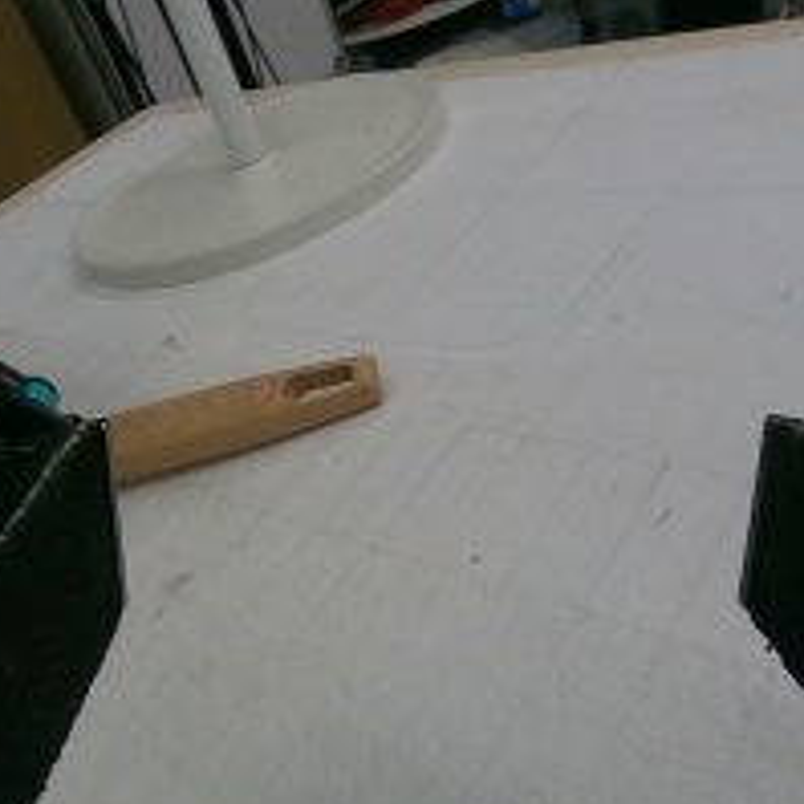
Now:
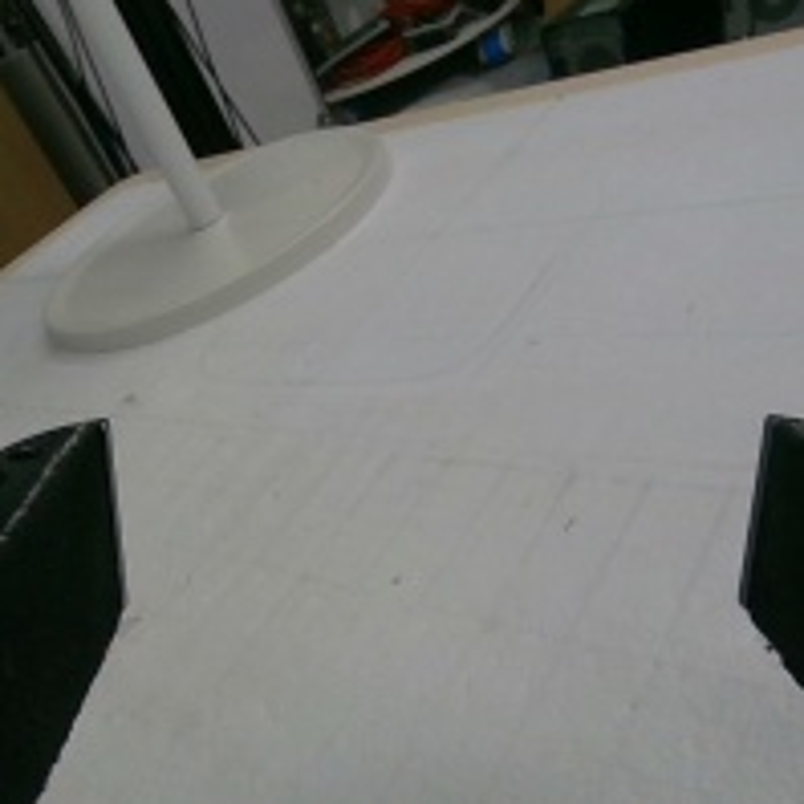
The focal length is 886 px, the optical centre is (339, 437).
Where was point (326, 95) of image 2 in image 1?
[346, 37]
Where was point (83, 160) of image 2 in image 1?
[95, 85]
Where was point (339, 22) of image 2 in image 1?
out of view
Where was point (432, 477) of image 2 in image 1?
[509, 452]
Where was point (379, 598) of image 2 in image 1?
[457, 576]
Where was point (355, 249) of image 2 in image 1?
[411, 203]
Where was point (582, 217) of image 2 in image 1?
[662, 189]
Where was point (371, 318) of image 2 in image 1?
[433, 278]
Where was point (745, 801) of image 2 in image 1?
out of view
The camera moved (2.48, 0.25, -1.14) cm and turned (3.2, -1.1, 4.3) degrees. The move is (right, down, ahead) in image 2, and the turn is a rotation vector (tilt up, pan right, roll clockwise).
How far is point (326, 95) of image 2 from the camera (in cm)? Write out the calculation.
Match in image 1: (346, 37)
Lens distortion: small
Without the rotation = (346, 37) rotated by (-3.2, 1.1, -4.3) degrees = (335, 95)
Parallax in x = 335 - 326 = 9 px, too small to triangulate
Estimated depth ~ 233.1 cm
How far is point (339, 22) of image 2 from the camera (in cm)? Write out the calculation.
Match in image 1: out of view, so can't triangulate
Estimated depth ~ 266.1 cm
